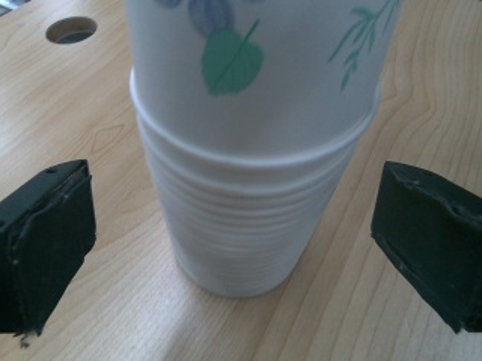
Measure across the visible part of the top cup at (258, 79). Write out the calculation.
Actual size: about 6.0 cm
Edge pixels: (134, 79), (377, 79)
Apparent size = 377 - 134 = 243 px
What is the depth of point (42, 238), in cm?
7.4
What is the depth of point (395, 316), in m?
0.159
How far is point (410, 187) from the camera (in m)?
0.080
